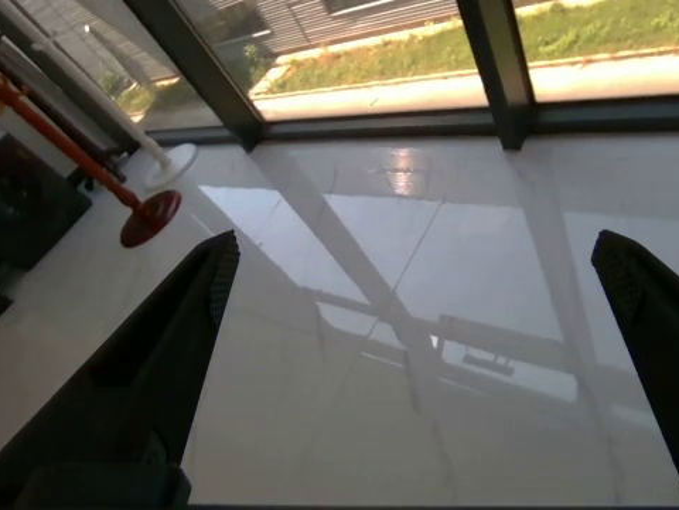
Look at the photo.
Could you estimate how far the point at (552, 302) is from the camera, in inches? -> Estimated at 36.8 inches.
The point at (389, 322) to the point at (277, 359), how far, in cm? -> Close to 30.9 centimeters.
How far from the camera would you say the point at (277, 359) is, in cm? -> About 118.7 centimeters.
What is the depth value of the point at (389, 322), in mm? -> Close to 1089 millimeters.
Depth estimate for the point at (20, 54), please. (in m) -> 2.050 meters, roughly.
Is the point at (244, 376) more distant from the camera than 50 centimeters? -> yep
